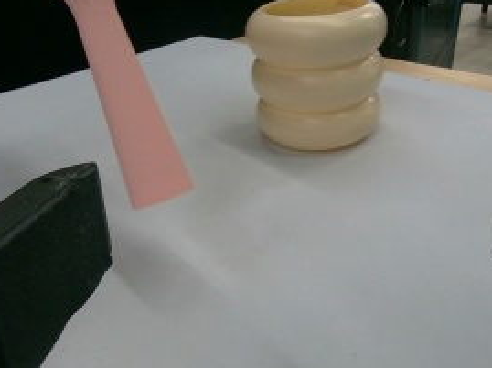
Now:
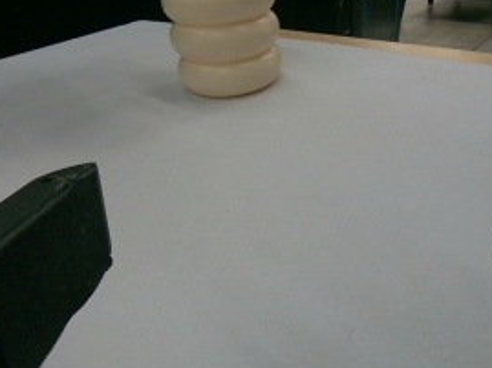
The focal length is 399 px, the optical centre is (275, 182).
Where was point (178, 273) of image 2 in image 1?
out of view
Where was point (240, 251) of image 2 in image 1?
out of view
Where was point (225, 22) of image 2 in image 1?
[323, 66]
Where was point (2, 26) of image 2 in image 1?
[56, 37]
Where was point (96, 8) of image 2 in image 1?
[150, 18]
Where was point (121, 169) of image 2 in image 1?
[195, 255]
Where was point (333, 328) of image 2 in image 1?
out of view
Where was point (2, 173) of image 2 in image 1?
hidden
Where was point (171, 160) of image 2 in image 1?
[256, 246]
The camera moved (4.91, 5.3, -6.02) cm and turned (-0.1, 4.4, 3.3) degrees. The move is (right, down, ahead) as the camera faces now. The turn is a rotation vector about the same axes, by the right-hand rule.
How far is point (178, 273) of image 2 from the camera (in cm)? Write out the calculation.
In image 1: out of view, so can't triangulate
Estimated depth ~ 19.4 cm
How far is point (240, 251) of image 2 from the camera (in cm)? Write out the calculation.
In image 1: out of view, so can't triangulate
Estimated depth ~ 20.3 cm
